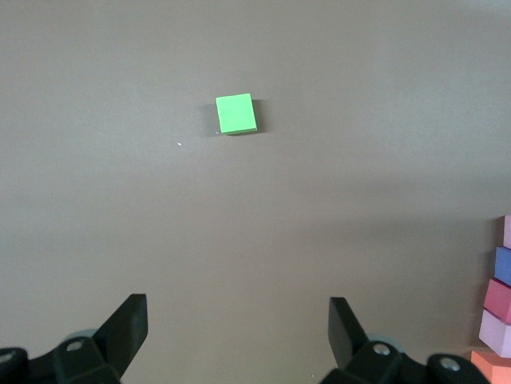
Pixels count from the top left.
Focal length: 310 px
Question: How much distance lies between the pink block near x=496, y=332 and the orange block near x=496, y=367, point to point, in centimetres?
Answer: 6.7 cm

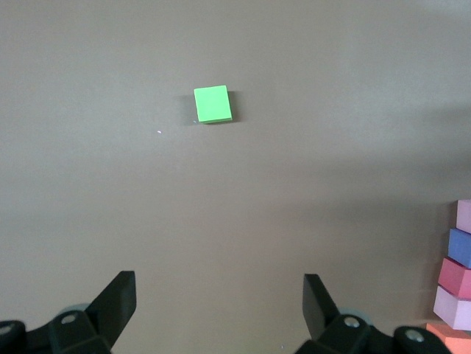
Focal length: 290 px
Question: How much distance lies between the green block near x=213, y=107 and the orange block near x=457, y=341, point to point, in centimetres?
Answer: 69.1 cm

